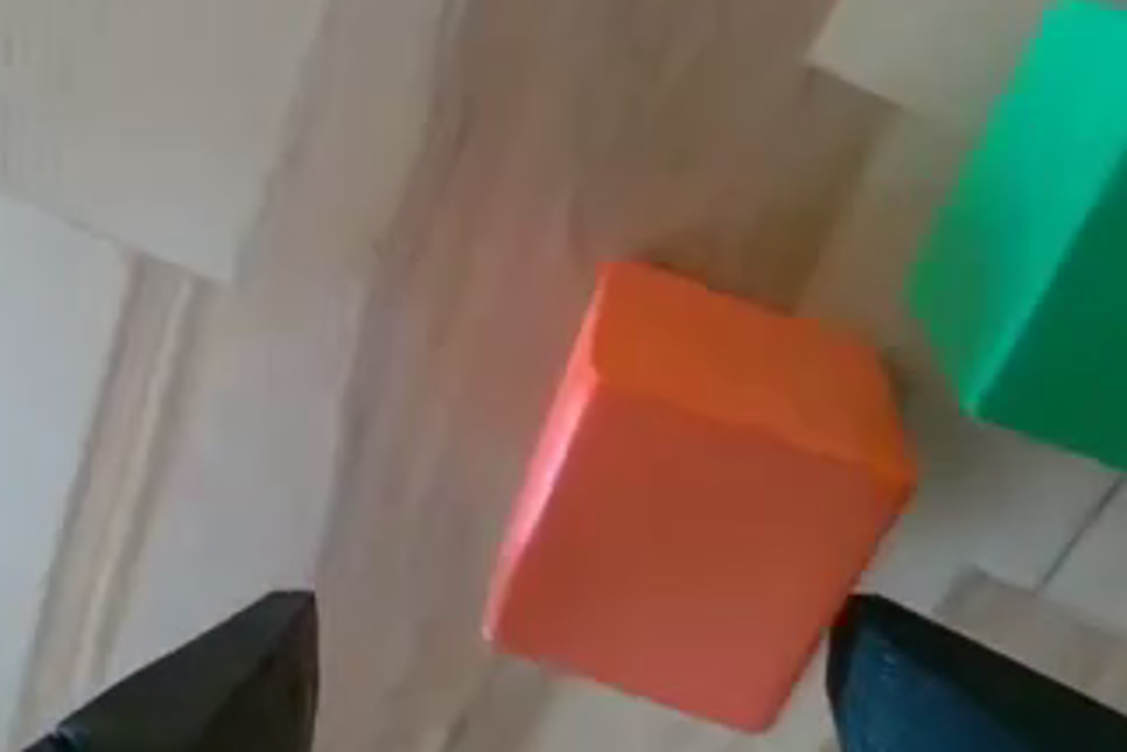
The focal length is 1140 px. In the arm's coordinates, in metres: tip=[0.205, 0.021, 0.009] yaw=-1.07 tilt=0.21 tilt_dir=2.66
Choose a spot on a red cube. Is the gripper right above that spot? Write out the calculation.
Red cube: pixel (701, 494)
Where the gripper would land: (595, 651)
Error right in the picture: about 0.008 m
Error up in the picture: about 0.019 m
Picture right, in the arm's axes = (cos(yaw), sin(yaw)) = (cos(-1.07), sin(-1.07)) = (0.480, -0.877)
Picture up, in the arm's axes = (-sin(yaw), cos(yaw)) = (0.877, 0.480)
Move = error right * picture right + error up * picture up = 0.008 * (0.480, -0.877) + 0.019 * (0.877, 0.480) = (0.021, 0.002) m
Goal = tip + move = (0.205, 0.021) + (0.021, 0.002) = (0.226, 0.023) m
Length of the move = sqrt(0.021^2 + 0.002^2) = 0.021 m
Lined up (within 0.02 m)? 0.021 >= 0.02, so no
